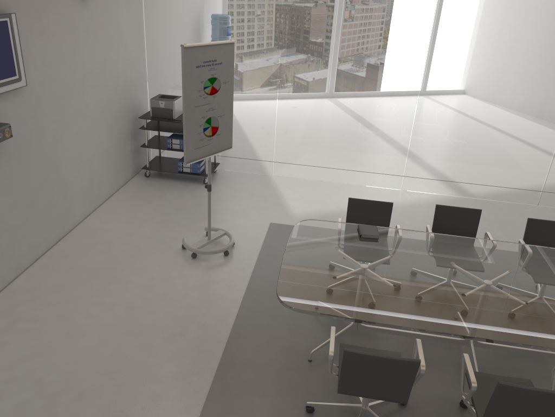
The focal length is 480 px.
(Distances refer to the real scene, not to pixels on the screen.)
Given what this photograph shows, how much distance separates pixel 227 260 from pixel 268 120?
259cm

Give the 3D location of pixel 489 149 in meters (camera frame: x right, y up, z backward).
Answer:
(2.86, 0.80, -6.49)

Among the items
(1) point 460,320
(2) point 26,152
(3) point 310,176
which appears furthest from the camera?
(3) point 310,176

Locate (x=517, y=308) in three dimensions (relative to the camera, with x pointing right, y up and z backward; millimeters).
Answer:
(1625, -674, -3256)

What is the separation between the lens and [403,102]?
6.40 meters

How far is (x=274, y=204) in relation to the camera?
6.22 m

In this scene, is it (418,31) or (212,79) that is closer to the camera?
(212,79)

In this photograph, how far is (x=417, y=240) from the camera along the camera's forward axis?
4.04 m

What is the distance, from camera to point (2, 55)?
384cm

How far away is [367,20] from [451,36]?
3.49 ft

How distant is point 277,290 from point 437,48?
4.30 metres

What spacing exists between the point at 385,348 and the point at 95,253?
298 centimetres

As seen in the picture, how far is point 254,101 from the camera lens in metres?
6.70

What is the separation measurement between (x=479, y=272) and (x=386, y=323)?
1075 millimetres

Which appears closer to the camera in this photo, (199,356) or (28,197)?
(199,356)

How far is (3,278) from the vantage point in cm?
427

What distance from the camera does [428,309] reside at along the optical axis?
10.4 ft

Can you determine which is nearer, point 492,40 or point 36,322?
point 36,322

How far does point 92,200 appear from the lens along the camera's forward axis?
18.6 ft

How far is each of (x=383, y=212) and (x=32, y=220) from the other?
10.9 feet

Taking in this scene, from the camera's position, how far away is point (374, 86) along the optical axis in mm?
6369

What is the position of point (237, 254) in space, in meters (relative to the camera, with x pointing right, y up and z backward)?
(-0.42, -0.49, -5.04)

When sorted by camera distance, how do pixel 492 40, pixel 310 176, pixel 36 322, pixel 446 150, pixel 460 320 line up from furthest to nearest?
pixel 310 176
pixel 446 150
pixel 492 40
pixel 36 322
pixel 460 320
